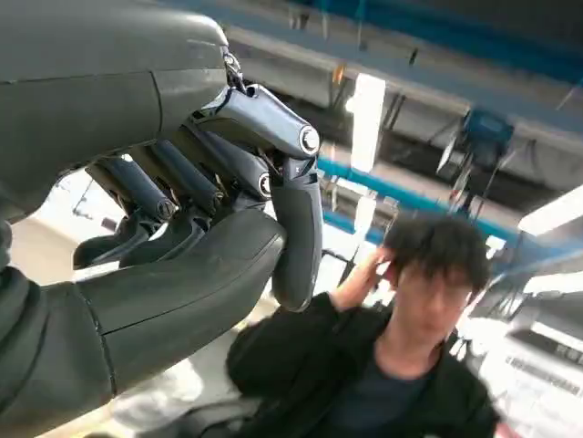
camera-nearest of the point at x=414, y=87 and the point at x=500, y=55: The point at x=500, y=55.
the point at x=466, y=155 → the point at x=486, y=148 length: 0.4 ft.
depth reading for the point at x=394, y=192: 13.2 ft.
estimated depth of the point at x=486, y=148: 6.9 ft.
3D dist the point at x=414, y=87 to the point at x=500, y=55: 1.6 ft.
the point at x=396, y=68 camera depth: 7.8 ft.
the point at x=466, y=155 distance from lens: 6.9 ft.
